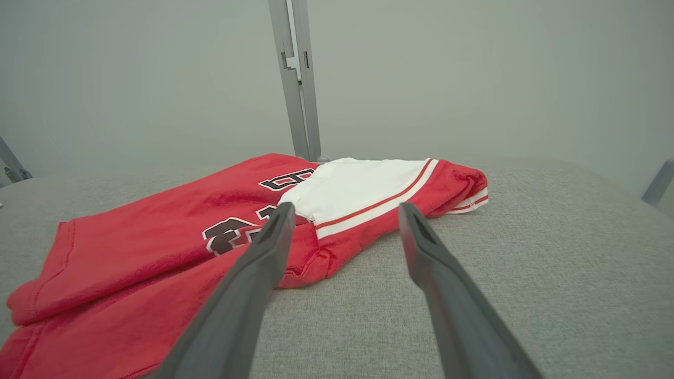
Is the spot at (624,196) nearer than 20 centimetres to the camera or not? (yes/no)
no
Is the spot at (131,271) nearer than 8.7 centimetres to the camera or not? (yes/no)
no
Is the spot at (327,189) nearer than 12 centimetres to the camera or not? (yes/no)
no
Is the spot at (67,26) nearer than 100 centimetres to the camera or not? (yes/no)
yes
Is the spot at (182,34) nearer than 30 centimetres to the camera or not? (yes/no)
no
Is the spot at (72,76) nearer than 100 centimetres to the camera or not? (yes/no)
yes
